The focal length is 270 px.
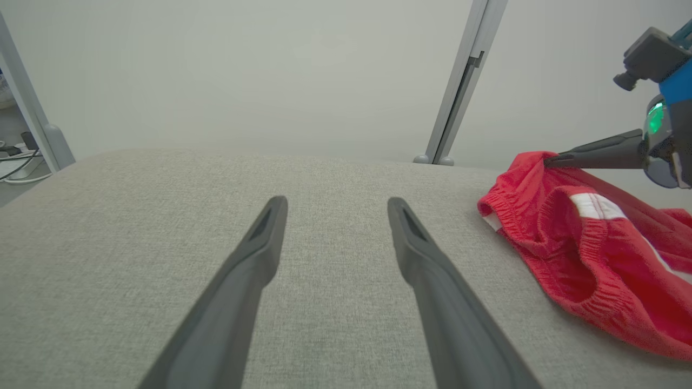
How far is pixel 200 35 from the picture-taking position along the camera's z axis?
1.779ft

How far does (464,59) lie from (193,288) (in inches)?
25.44

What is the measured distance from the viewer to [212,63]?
574 mm

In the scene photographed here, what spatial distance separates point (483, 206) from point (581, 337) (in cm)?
13.2

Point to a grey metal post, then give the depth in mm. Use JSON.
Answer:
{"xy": [459, 87], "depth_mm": 629}

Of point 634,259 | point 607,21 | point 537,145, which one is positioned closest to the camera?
point 634,259

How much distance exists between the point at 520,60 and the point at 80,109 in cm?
104.1

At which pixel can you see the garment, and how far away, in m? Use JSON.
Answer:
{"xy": [584, 243], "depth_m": 0.205}

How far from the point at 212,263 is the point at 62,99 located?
0.747 m

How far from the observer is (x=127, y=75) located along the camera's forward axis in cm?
58.4

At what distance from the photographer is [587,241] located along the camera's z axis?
0.204 metres

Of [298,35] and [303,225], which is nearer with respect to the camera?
[303,225]

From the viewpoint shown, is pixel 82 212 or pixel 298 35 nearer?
pixel 82 212

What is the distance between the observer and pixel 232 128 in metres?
0.660

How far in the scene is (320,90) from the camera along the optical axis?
612mm

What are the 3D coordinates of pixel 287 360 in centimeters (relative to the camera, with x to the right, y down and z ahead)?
(-3.5, 10.7, 16.2)

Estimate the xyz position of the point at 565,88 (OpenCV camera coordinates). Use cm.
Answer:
(52.3, -23.3, 61.1)

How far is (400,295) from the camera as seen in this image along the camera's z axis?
202 mm

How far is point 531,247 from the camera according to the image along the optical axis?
234 mm
